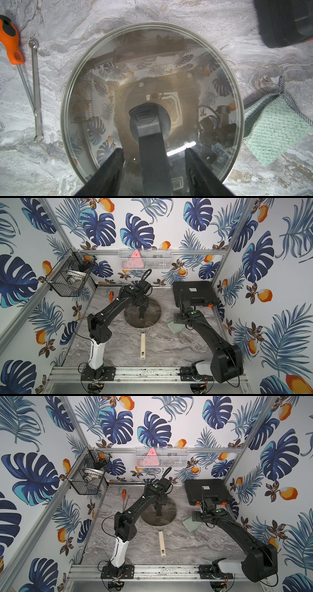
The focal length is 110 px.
To grasp the pot lid near (x=118, y=84), the jaws have to slide left.
The gripper's remaining advance to be level with the pot lid near (x=118, y=84) is 184 mm.
